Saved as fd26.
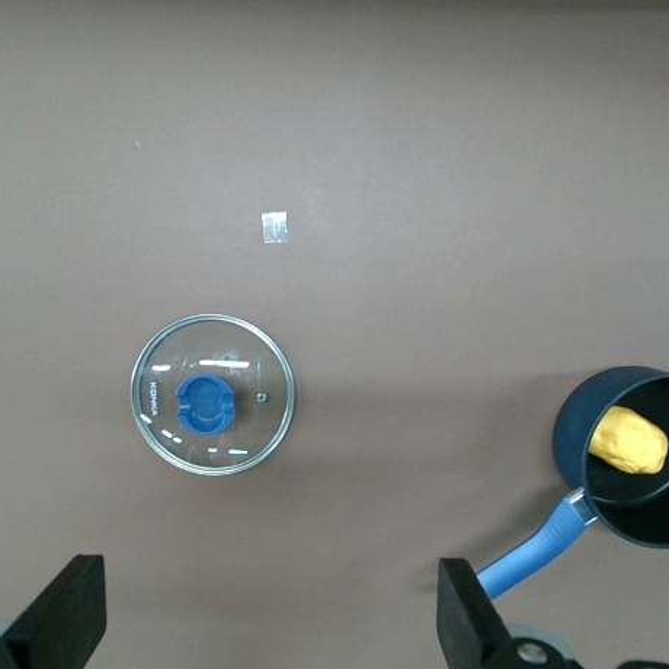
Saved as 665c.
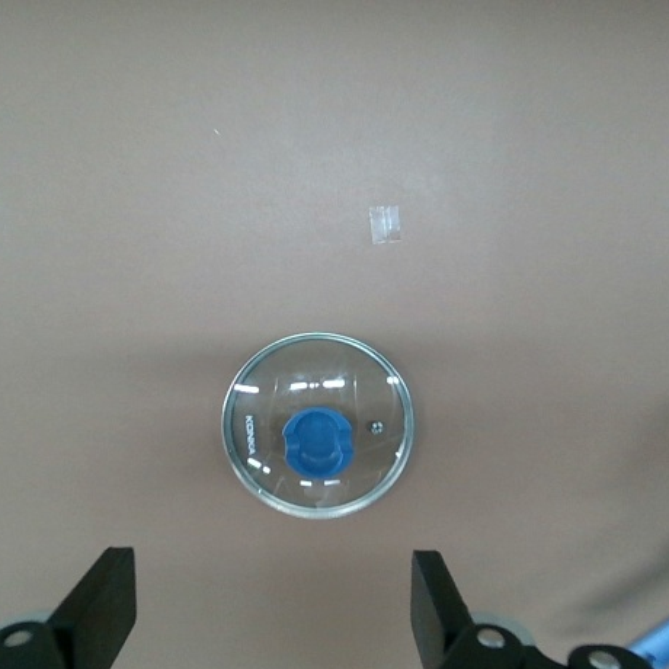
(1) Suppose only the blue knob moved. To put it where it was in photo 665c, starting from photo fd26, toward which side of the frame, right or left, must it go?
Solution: Right.
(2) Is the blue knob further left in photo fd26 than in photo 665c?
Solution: Yes.
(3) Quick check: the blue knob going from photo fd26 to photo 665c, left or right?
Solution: Right.
